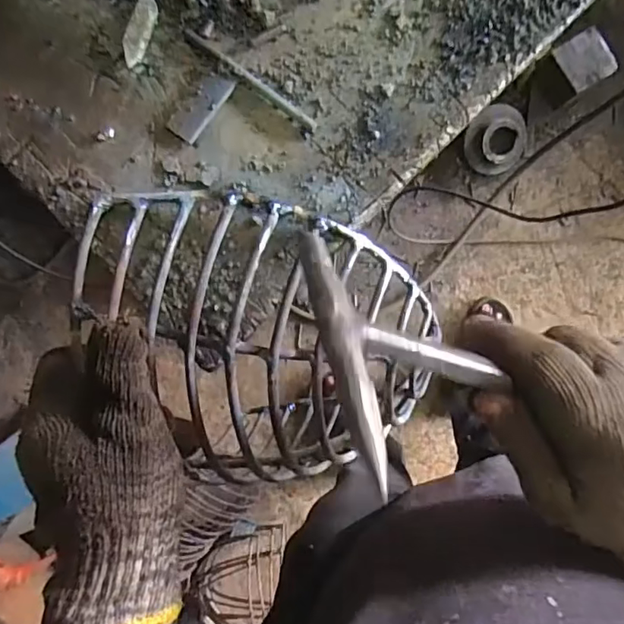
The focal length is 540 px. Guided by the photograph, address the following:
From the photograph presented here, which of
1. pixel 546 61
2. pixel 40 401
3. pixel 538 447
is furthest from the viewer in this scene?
pixel 546 61

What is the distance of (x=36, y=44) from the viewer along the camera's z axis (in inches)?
11.54

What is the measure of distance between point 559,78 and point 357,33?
0.964 m

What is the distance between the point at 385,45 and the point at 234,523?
1074 millimetres

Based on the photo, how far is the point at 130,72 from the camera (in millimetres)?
292

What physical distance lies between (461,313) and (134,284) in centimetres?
98.5

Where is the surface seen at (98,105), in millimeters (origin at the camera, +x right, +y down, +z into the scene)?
(-115, -111, 292)

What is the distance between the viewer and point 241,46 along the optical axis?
29.1cm

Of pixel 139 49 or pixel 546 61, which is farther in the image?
pixel 546 61

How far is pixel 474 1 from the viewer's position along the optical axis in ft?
0.943

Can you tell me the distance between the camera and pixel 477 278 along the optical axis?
45.97 inches

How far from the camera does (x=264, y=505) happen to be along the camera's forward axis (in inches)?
46.59

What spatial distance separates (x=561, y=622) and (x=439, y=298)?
990mm

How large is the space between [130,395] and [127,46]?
0.182 metres

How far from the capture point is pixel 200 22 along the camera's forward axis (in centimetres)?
28.9

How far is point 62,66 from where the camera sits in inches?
11.54

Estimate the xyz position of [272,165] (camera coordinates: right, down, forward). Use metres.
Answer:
(-0.021, -0.078, 0.288)

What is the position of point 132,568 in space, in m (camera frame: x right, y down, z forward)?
(-0.084, 0.120, 0.253)

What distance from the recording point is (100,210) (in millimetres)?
280

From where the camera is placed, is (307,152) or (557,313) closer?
(307,152)

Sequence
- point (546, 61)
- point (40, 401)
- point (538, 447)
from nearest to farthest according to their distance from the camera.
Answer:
point (538, 447) → point (40, 401) → point (546, 61)

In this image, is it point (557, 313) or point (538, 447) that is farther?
point (557, 313)

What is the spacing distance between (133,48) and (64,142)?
0.062 m
